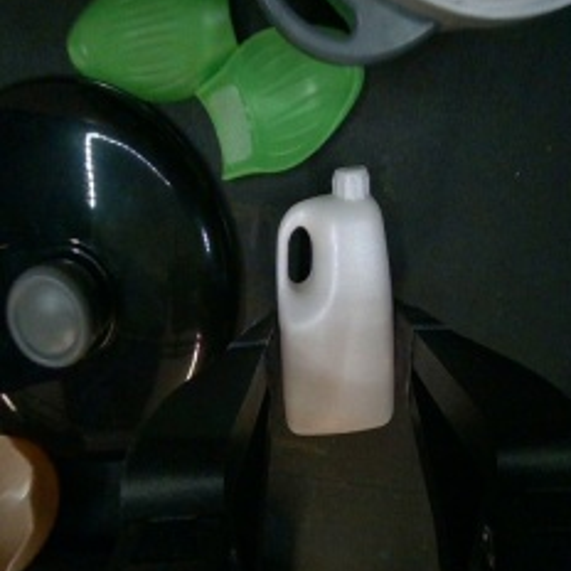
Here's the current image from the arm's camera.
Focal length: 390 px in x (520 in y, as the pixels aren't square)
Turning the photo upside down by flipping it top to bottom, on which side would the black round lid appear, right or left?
left
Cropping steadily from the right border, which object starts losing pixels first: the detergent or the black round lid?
the detergent
